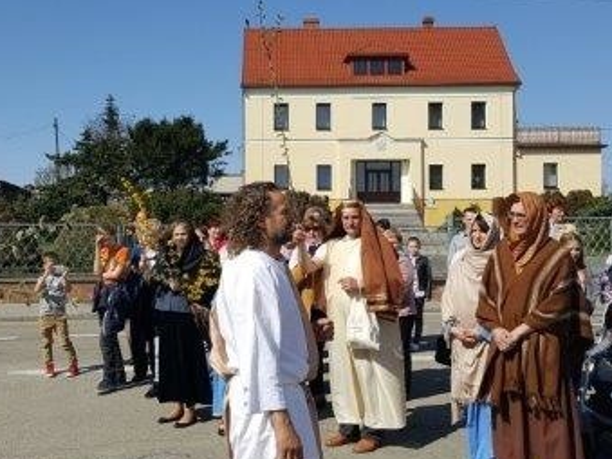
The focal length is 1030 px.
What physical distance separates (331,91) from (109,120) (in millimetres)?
17277

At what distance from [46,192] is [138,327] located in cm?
3461

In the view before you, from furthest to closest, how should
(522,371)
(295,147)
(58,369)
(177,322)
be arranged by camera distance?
(295,147) → (58,369) → (177,322) → (522,371)

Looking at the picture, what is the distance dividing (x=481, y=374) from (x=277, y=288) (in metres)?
2.72

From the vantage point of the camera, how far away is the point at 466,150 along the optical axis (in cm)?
5882

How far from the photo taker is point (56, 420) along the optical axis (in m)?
9.26

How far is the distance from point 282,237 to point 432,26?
60.1 metres

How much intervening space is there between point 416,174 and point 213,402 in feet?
166

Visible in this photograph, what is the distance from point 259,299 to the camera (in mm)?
4158

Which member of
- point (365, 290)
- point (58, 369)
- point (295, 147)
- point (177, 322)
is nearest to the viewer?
point (365, 290)

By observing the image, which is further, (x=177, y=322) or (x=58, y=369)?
(x=58, y=369)

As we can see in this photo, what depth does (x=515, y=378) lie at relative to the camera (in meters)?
6.32

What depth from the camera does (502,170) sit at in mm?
58522

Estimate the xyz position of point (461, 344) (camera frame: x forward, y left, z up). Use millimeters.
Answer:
(7326, -1102, -814)

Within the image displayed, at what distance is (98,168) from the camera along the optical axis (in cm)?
5655

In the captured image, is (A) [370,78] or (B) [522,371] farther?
(A) [370,78]

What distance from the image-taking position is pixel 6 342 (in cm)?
1501

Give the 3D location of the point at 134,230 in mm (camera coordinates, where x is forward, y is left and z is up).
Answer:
(11552, 1925, -10)

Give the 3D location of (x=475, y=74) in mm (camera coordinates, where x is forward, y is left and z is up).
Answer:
(58736, -9652, 8781)

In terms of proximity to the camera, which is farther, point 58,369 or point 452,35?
point 452,35

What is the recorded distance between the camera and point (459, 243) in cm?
976

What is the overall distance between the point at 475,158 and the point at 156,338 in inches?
1985

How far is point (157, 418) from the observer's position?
927 cm
